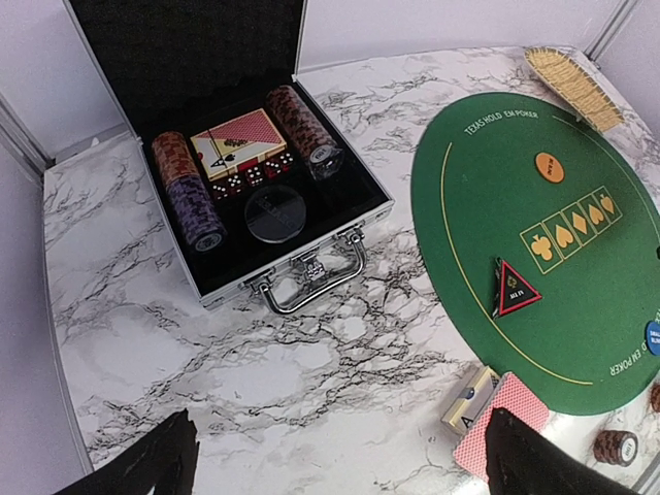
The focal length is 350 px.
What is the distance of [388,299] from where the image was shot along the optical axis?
32.9cm

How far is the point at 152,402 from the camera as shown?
10.60 inches

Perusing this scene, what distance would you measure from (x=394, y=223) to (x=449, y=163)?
0.116m

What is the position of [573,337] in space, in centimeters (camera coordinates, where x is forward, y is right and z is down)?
(32.8, 27.2, 9.5)

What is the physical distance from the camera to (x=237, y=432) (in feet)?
0.883

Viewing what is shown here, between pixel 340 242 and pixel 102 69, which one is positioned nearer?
pixel 102 69

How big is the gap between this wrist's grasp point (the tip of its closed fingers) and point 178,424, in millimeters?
47

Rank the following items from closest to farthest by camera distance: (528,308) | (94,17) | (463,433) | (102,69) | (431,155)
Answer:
(94,17) < (102,69) < (463,433) < (528,308) < (431,155)

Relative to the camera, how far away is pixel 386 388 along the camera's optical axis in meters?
0.297

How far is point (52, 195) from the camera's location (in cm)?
33.5

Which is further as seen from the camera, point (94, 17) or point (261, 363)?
point (261, 363)

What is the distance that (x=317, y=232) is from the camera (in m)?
0.313

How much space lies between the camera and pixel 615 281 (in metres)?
0.362

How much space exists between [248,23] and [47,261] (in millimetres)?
337

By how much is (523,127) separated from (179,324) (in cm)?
51.9

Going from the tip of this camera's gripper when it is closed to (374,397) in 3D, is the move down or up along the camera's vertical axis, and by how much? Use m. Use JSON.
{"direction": "down", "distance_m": 0.075}

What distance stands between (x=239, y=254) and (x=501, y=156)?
35.1 cm

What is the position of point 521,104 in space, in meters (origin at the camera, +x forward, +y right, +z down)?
(0.470, 0.297, -0.240)

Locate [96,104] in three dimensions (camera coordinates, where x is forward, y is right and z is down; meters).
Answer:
(0.348, -0.311, -0.194)

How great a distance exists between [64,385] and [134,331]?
0.105m

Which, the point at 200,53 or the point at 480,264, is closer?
the point at 200,53

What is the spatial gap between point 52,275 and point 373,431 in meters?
0.376

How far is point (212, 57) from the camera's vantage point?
292 millimetres

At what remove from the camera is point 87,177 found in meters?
0.348

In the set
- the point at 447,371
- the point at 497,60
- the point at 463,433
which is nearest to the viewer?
the point at 463,433

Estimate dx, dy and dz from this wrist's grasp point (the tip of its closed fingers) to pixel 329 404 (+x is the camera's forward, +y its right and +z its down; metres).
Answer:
(0.194, -0.007, 0.079)

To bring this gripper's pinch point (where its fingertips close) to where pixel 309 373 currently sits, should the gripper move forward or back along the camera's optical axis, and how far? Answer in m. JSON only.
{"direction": "forward", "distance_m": 0.203}
